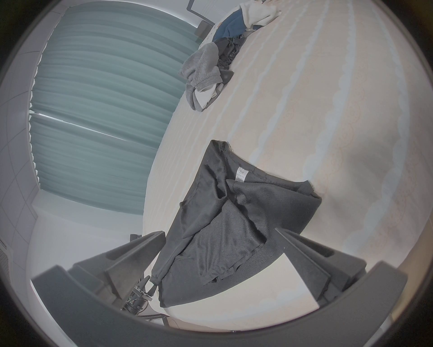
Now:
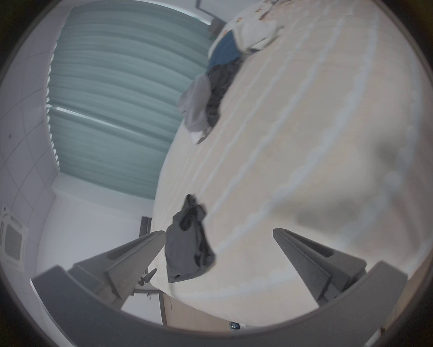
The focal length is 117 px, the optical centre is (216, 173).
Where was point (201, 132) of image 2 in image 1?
[213, 88]
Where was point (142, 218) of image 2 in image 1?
[131, 236]
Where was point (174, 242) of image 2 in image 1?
[189, 234]
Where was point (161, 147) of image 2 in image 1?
[148, 152]
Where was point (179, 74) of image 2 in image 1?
[166, 75]
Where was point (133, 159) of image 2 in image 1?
[118, 169]
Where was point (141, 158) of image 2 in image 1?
[127, 167]
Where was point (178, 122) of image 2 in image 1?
[165, 125]
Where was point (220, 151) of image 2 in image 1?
[249, 86]
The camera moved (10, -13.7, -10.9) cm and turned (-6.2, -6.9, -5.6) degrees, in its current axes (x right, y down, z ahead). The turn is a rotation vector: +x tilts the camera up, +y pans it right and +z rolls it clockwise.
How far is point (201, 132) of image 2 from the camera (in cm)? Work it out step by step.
Same point in image 1: (213, 88)
Lens distortion: too large to triangulate
Estimated depth ~ 36.2 cm
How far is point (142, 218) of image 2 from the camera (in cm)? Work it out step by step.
Same point in image 1: (131, 236)
Lens distortion: too large to triangulate
Estimated depth ~ 223.9 cm
